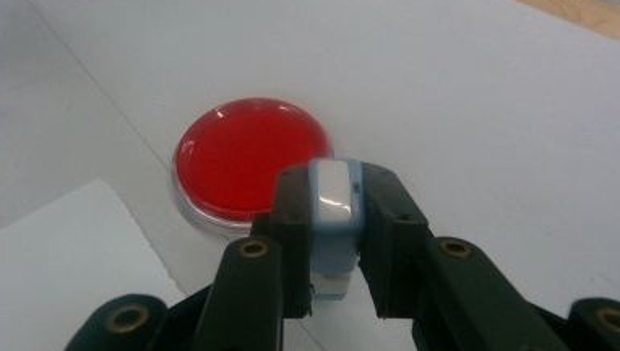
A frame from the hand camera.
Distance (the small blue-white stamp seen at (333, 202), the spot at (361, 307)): 0.075 meters
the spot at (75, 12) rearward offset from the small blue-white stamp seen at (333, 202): 0.186 meters
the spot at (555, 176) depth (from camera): 0.187 meters
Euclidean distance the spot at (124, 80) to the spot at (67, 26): 0.090 meters
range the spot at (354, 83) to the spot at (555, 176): 0.124 meters
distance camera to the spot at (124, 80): 0.229 meters
